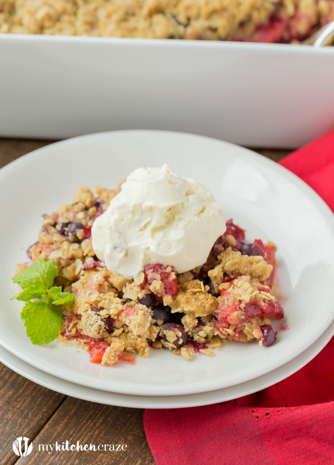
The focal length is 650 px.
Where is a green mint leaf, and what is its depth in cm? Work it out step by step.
Position in the image: (37, 274)
Opposite edges: (14, 282), (57, 268)
Size in the image = sqrt((57 - 14)^2 + (282 - 268)^2) = 45 px
Physical size: about 2.1 cm
Depth = focal length * physical size / size in the image = 650 * 2.1 / 45 = 30.3 cm
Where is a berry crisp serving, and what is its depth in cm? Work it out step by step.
Position in the image: (147, 273)
Opposite edges: (16, 269), (273, 278)
Size in the image = sqrt((273 - 16)^2 + (278 - 269)^2) = 257 px
Physical size: about 11.8 cm
Depth = focal length * physical size / size in the image = 650 * 11.8 / 257 = 29.8 cm
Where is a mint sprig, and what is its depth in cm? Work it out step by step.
Position in the image: (48, 304)
Opposite edges: (38, 258), (45, 343)
Size in the image = sqrt((45 - 38)^2 + (343 - 258)^2) = 85 px
Physical size: about 3.8 cm
Depth = focal length * physical size / size in the image = 650 * 3.8 / 85 = 29.1 cm
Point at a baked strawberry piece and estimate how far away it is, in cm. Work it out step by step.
Position in the image: (160, 280)
Opposite edges: (150, 264), (170, 295)
Size in the image = sqrt((170 - 150)^2 + (295 - 264)^2) = 37 px
Physical size: about 1.7 cm
Depth = focal length * physical size / size in the image = 650 * 1.7 / 37 = 29.9 cm
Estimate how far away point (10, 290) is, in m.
0.310
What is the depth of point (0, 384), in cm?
29.0
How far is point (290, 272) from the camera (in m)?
0.327
